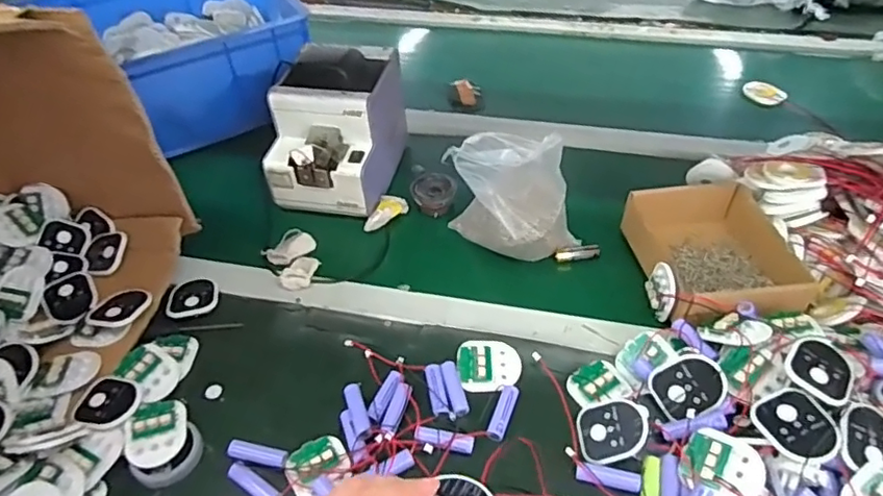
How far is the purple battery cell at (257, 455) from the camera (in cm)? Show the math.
Opposite edges: (227, 447), (285, 460)
Physical span ≈ 5.1 cm
Apparent span = √((285 − 227)² + (460 − 447)²) = 59 px
Focal length ≈ 610 px
Depth = focal length × physical span ÷ apparent span = 610 × 5.1 ÷ 59 = 52.7 cm
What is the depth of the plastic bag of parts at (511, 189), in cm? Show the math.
Opposite edges: (448, 224), (567, 224)
Physical span ≈ 12.5 cm
Apparent span = 567 − 448 = 119 px
Depth = focal length × physical span ÷ apparent span = 610 × 12.5 ÷ 119 = 64.1 cm
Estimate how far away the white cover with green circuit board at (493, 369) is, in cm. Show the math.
Opposite edges: (456, 366), (522, 366)
Physical span ≈ 6.2 cm
Apparent span = 522 − 456 = 66 px
Depth = focal length × physical span ÷ apparent span = 610 × 6.2 ÷ 66 = 57.3 cm
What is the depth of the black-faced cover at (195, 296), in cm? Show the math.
Opposite edges: (166, 304), (219, 293)
Physical span ≈ 5.8 cm
Apparent span = √((219 − 166)² + (304 − 293)²) = 54 px
Depth = focal length × physical span ÷ apparent span = 610 × 5.8 ÷ 54 = 65.5 cm
